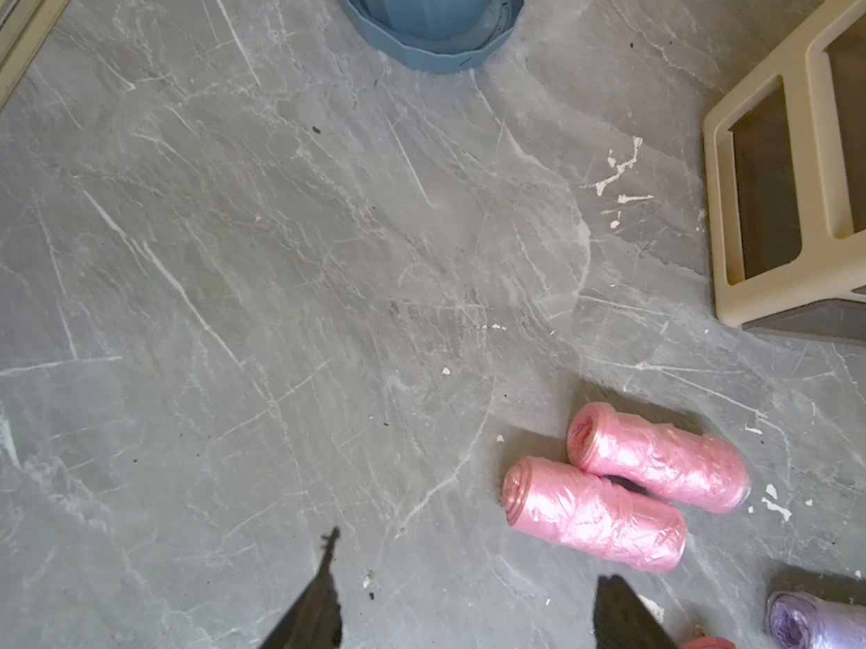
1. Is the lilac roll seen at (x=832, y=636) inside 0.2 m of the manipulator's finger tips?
No
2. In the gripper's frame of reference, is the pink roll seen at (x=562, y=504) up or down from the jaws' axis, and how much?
Down by 0.098 m
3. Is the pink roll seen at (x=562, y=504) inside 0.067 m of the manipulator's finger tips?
No
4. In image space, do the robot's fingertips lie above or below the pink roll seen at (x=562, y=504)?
Below
